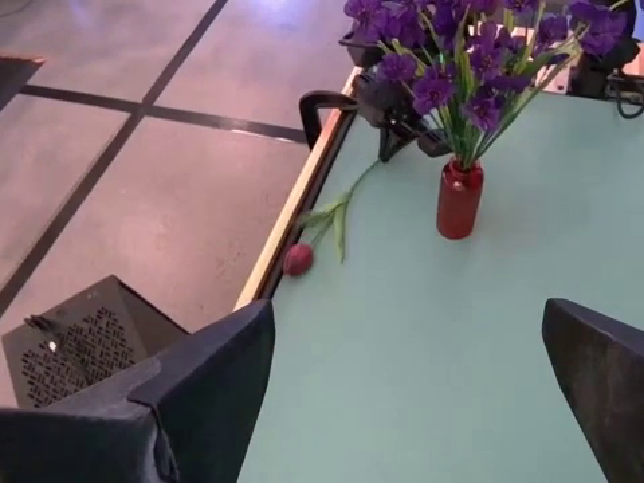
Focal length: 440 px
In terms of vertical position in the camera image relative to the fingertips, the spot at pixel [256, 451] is further down.
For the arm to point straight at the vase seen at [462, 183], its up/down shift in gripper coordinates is 2.0 inches down.
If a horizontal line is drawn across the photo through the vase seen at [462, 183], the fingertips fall below it.
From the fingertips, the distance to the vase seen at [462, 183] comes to 16.8 inches.
